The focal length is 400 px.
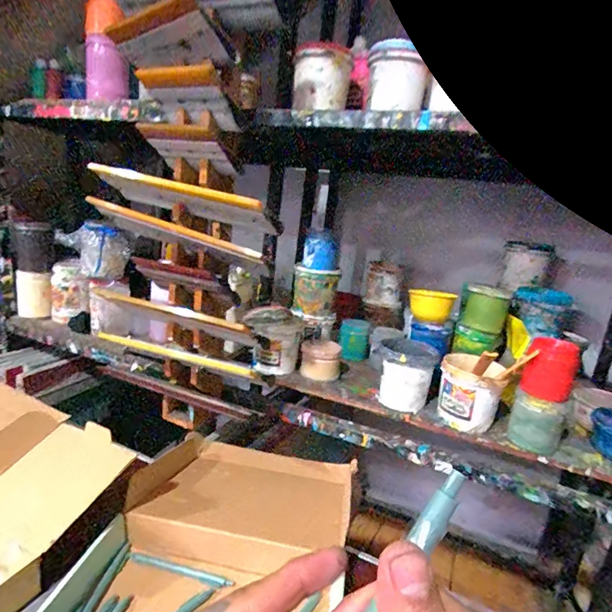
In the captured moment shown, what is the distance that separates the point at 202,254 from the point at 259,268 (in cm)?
33.3

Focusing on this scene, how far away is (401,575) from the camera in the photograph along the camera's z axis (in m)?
0.150

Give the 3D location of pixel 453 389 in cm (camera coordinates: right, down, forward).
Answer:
(28.9, 16.4, 79.3)

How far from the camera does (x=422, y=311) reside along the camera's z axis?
96.2cm

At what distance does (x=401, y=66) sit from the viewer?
0.739 metres

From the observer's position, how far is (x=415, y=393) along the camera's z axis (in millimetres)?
835

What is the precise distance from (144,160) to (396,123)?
23.96 inches

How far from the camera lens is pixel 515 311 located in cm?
94.4

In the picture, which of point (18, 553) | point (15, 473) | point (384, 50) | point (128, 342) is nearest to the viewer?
point (18, 553)

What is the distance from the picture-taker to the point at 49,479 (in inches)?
22.31

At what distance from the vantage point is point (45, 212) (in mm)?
1109

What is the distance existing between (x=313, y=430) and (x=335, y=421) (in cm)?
4.8

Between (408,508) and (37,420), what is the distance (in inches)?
24.87

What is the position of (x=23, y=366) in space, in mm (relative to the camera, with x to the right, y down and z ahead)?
(-760, 163, 1082)

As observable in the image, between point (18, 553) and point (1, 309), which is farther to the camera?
point (1, 309)

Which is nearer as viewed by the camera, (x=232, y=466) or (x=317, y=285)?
(x=232, y=466)

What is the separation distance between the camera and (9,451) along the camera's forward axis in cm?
58.7

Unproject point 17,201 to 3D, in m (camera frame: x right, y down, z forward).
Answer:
(-0.766, -0.279, 1.071)

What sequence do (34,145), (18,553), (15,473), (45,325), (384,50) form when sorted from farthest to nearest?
(45,325) → (34,145) → (384,50) → (15,473) → (18,553)

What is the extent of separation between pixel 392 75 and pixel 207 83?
342 millimetres

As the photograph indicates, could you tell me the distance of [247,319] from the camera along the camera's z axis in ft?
3.122

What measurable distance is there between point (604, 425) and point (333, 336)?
59.8 cm

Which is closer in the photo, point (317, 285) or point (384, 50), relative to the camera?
point (384, 50)
